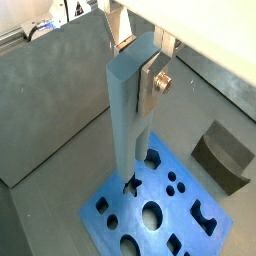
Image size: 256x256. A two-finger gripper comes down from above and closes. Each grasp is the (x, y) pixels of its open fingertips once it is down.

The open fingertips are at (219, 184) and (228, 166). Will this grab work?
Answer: Yes

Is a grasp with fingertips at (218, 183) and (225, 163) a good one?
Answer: Yes

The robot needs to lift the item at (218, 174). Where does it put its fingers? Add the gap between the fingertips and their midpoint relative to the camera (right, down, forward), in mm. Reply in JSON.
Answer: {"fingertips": [[232, 167], [241, 202]], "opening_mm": 64, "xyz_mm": [261, 96, 361]}

